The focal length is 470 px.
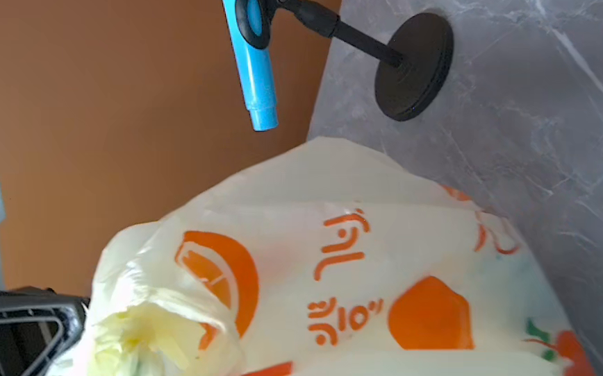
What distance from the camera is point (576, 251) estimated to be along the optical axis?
31.0cm

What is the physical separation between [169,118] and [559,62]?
0.50 m

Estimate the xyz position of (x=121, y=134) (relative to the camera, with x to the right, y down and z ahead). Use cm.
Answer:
(-24.4, -6.9, 64.5)

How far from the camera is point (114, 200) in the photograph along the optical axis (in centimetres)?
64.9

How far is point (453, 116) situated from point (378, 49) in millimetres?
113

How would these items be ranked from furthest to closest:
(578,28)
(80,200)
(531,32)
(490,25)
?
(80,200) > (490,25) > (531,32) > (578,28)

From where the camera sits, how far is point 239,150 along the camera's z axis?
71.3cm

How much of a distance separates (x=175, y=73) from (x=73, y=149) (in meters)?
0.17

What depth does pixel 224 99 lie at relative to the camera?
0.70m

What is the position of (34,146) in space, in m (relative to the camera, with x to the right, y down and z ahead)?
(-0.338, -0.050, 0.605)

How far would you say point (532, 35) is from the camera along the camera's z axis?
38.8cm

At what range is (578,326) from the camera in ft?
0.97

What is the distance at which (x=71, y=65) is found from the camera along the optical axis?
0.61 m

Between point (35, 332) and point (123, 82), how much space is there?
0.43 metres

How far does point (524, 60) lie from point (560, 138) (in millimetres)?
82

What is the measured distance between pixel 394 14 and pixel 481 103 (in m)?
0.23

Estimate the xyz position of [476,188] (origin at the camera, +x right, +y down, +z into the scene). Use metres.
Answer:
(0.153, 0.000, 0.403)

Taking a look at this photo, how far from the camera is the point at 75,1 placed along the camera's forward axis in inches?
24.07

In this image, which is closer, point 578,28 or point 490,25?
point 578,28

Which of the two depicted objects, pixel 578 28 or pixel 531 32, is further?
pixel 531 32

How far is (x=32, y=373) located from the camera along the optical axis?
0.881ft

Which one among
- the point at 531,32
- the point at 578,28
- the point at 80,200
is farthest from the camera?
the point at 80,200
